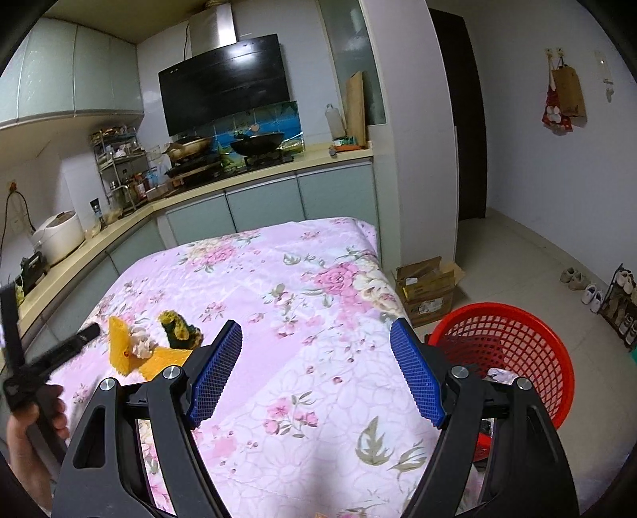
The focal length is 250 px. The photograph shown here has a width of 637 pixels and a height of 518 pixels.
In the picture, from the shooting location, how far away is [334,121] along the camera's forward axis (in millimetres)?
1408

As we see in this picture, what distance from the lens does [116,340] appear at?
0.24 metres

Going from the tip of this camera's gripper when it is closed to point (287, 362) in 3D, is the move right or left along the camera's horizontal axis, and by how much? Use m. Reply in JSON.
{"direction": "left", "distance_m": 0.032}

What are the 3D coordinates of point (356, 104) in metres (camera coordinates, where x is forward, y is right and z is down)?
(1.025, 0.197, -0.774)

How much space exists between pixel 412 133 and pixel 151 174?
161.6 cm

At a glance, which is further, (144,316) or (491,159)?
(491,159)

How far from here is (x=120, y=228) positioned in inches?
31.43

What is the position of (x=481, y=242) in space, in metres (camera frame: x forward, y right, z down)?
(1.598, 1.290, -0.150)

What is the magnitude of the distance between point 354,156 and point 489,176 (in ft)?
5.39

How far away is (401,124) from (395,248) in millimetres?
575

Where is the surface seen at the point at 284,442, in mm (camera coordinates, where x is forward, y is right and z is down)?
(164, -27, 152)

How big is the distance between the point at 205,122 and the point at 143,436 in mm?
1650

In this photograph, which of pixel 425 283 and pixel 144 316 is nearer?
pixel 144 316

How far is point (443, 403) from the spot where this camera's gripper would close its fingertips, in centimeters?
8.0

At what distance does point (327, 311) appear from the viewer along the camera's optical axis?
30.1 centimetres

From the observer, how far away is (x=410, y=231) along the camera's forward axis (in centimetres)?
102.2

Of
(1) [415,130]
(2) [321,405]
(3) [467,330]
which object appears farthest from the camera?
(1) [415,130]

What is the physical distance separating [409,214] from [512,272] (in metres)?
0.95

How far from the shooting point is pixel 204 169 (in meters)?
1.14

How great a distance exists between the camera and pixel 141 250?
949 mm

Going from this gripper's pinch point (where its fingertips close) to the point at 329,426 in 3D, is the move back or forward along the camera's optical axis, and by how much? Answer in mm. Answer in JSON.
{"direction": "forward", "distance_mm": 44}

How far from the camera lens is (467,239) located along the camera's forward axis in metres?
1.67

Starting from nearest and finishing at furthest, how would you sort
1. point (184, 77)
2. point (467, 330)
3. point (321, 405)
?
point (321, 405), point (467, 330), point (184, 77)

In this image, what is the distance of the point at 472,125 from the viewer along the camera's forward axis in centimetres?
156.1

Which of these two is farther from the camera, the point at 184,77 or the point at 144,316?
the point at 184,77

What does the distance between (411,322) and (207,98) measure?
1756mm

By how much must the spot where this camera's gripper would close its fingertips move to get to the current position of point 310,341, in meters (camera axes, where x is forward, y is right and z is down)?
(0.135, -0.007, 0.053)
